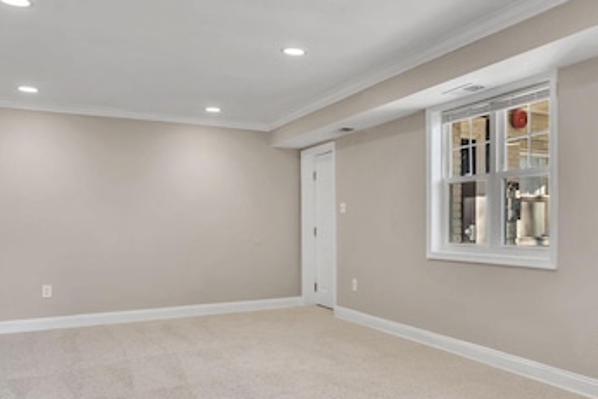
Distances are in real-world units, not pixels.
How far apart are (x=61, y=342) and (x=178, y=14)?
3.29 m

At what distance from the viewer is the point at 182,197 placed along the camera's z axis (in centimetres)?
648

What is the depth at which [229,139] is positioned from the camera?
6747 millimetres

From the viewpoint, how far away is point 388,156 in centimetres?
526

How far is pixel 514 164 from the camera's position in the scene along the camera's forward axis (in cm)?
396

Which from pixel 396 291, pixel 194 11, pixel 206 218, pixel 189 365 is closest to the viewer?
pixel 194 11

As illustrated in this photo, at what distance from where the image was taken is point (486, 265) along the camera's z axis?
3937 millimetres

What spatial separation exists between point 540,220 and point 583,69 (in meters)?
1.10

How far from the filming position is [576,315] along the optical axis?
3160mm

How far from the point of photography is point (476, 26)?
336cm

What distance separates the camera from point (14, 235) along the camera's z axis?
19.0 feet

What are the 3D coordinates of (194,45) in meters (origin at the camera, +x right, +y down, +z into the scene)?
(-0.72, -1.09, 3.99)

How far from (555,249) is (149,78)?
11.9 ft

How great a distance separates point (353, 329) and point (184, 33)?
3.18m

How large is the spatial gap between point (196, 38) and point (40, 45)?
115 centimetres

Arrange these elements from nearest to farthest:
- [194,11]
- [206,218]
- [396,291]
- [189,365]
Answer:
[194,11] < [189,365] < [396,291] < [206,218]

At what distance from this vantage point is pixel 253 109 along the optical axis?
6.05 m

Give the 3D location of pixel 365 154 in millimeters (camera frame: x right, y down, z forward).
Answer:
(729, -470, 5635)

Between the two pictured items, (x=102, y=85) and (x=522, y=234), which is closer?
(x=522, y=234)

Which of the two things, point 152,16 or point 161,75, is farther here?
point 161,75

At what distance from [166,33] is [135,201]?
2907 mm

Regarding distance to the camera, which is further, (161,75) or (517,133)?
(161,75)

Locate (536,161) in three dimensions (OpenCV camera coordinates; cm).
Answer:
(176, -28, 374)
